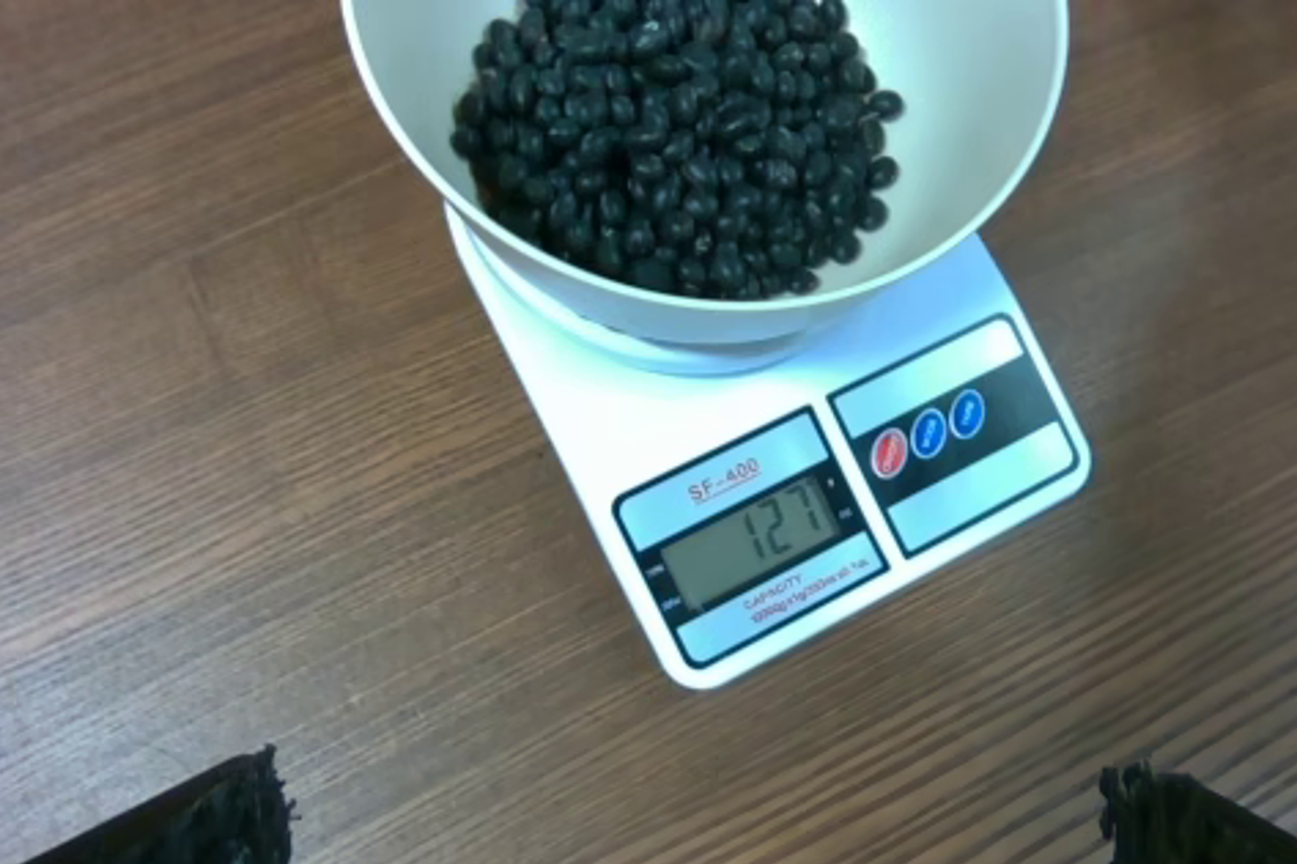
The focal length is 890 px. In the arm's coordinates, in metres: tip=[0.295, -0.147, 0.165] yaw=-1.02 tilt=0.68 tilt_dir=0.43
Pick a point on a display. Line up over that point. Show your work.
Display: at (782, 525)
Going straight down, the gripper lands at: (663, 733)
Offset right in the image ~ 0.034 m
Offset up in the image ~ 0.061 m
Image right, in the arm's axes = (cos(yaw), sin(yaw)) = (cos(-1.02), sin(-1.02)) = (0.523, -0.852)
Image up, in the arm's axes = (-sin(yaw), cos(yaw)) = (0.852, 0.523)
Move = offset right * image right + offset up * image up = 0.034 * (0.523, -0.852) + 0.061 * (0.852, 0.523) = (0.070, 0.003) m
Target = tip + move = (0.295, -0.147) + (0.070, 0.003) = (0.365, -0.144) m
Length of the move = sqrt(0.070**2 + 0.003**2) = 0.070 m
Already lined up (within 0.02 m)? 0.070 >= 0.02, so no
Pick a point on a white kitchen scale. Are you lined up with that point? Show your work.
White kitchen scale: at (793, 470)
Going straight down, the gripper lands at: (663, 733)
Offset right in the image ~ 0.037 m
Offset up in the image ~ 0.077 m
Image right, in the arm's axes = (cos(yaw), sin(yaw)) = (cos(-1.02), sin(-1.02)) = (0.523, -0.852)
Image up, in the arm's axes = (-sin(yaw), cos(yaw)) = (0.852, 0.523)
Move = offset right * image right + offset up * image up = 0.037 * (0.523, -0.852) + 0.077 * (0.852, 0.523) = (0.085, 0.009) m
Target = tip + move = (0.295, -0.147) + (0.085, 0.009) = (0.380, -0.138) m
Length of the move = sqrt(0.085**2 + 0.009**2) = 0.085 m
Lined up (within 0.02 m)? 0.085 >= 0.02, so no
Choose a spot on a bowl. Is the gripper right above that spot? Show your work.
Bowl: at (966, 53)
Going straight down, the gripper lands at: (663, 733)
Offset right in the image ~ 0.079 m
Offset up in the image ~ 0.185 m
Image right, in the arm's axes = (cos(yaw), sin(yaw)) = (cos(-1.02), sin(-1.02)) = (0.523, -0.852)
Image up, in the arm's axes = (-sin(yaw), cos(yaw)) = (0.852, 0.523)
Move = offset right * image right + offset up * image up = 0.079 * (0.523, -0.852) + 0.185 * (0.852, 0.523) = (0.199, 0.029) m
Target = tip + move = (0.295, -0.147) + (0.199, 0.029) = (0.494, -0.118) m
Length of the move = sqrt(0.199**2 + 0.029**2) = 0.201 m
Lined up (within 0.02 m)? 0.201 >= 0.02, so no
